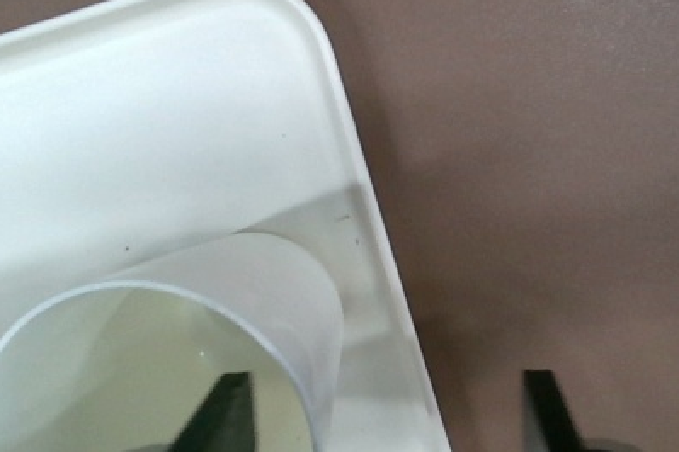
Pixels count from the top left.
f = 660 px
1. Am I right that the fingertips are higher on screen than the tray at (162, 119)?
No
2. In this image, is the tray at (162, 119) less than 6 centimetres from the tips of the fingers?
No
